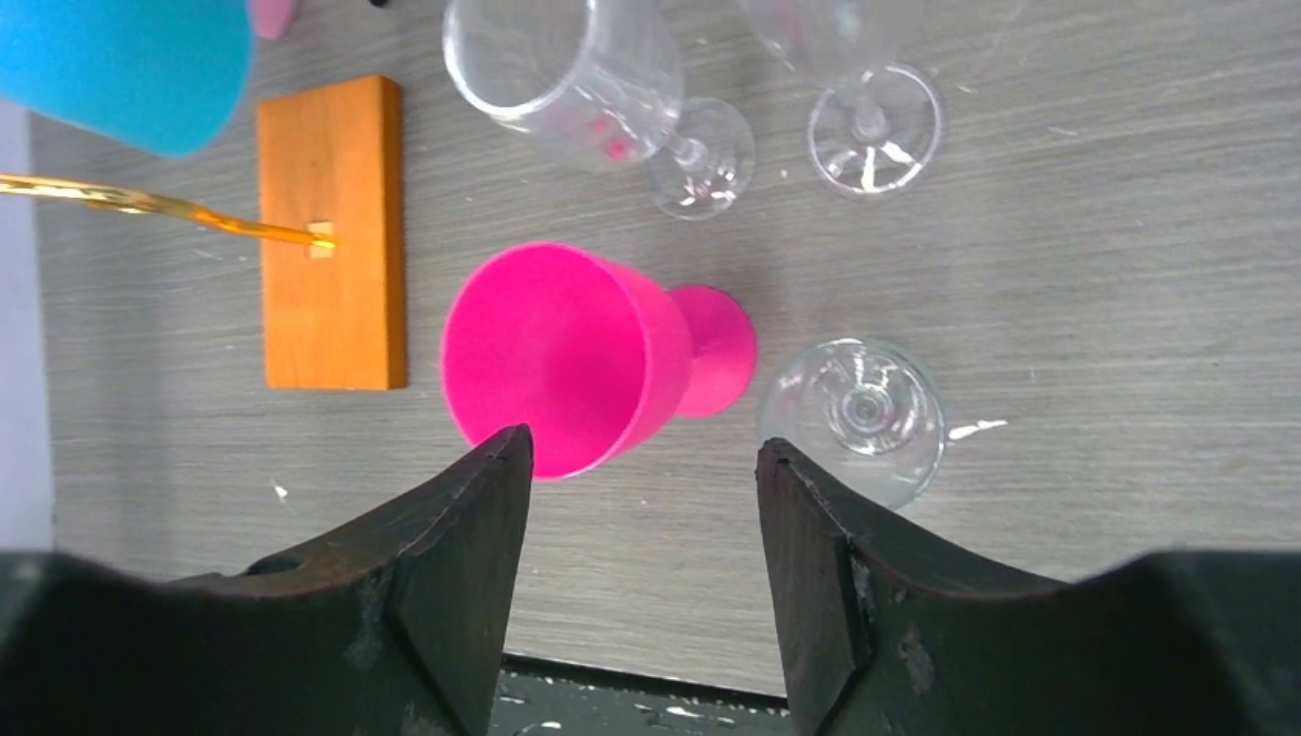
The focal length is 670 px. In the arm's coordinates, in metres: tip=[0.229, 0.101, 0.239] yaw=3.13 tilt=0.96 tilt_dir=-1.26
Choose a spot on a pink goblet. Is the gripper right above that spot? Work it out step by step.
Pink goblet: pixel (589, 353)
Spot straight below the gripper: (813, 405)
Gap right in the image ≈ -0.084 m
Gap up in the image ≈ 0.025 m
Image right, in the arm's axes = (cos(yaw), sin(yaw)) = (cos(3.13), sin(3.13)) = (-1.000, 0.012)
Image up, in the arm's axes = (-sin(yaw), cos(yaw)) = (-0.012, -1.000)
Move = gap right × image right + gap up × image up = -0.084 × (-1.000, 0.012) + 0.025 × (-0.012, -1.000) = (0.084, -0.026) m
New position = tip + move = (0.229, 0.101) + (0.084, -0.026) = (0.313, 0.075) m
Distance to move = √(0.084² + (-0.026)²) = 0.088 m
Lined up (within 0.02 m)? 0.088 ≥ 0.02, so no
